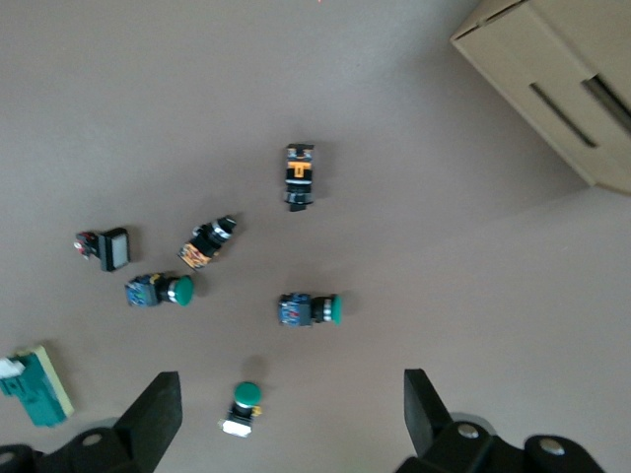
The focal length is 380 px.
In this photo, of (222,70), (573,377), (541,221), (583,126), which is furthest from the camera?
(573,377)

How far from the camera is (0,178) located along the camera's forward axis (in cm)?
47.7

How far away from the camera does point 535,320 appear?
1.668ft

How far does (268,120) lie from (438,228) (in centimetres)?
24.3

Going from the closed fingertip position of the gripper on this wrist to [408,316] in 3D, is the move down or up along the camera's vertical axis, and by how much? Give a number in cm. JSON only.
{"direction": "down", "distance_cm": 4.7}

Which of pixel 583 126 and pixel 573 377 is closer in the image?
pixel 583 126

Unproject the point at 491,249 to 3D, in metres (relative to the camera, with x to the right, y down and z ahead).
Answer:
(0.219, 0.015, 0.479)

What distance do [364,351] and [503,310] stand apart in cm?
19.5

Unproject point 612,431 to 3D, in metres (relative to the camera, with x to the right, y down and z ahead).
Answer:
(0.437, 0.286, 0.561)

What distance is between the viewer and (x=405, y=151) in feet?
1.459

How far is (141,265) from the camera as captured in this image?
0.508m

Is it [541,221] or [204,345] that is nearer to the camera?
[541,221]

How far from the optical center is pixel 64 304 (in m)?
0.533

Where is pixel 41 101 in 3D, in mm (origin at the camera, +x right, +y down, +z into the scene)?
(-325, -160, 445)

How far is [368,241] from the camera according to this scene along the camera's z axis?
0.483 meters

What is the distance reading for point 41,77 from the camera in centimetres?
43.6

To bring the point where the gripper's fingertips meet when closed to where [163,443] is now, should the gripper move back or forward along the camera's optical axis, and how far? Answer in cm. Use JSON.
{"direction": "back", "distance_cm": 3.1}

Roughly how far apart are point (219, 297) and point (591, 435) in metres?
0.585

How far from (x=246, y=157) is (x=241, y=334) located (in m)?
0.247

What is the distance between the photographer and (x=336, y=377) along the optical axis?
55.3cm

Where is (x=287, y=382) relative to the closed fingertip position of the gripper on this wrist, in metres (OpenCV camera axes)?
(-0.034, 0.153, 0.396)

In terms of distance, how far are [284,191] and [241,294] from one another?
154 millimetres

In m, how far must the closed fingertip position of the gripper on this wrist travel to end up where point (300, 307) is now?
0.324

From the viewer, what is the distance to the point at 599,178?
41.2 cm

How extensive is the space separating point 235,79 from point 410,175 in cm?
23.0

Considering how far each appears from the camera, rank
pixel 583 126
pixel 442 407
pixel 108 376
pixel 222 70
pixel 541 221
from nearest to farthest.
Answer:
1. pixel 442 407
2. pixel 583 126
3. pixel 222 70
4. pixel 541 221
5. pixel 108 376

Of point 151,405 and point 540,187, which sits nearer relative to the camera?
point 151,405
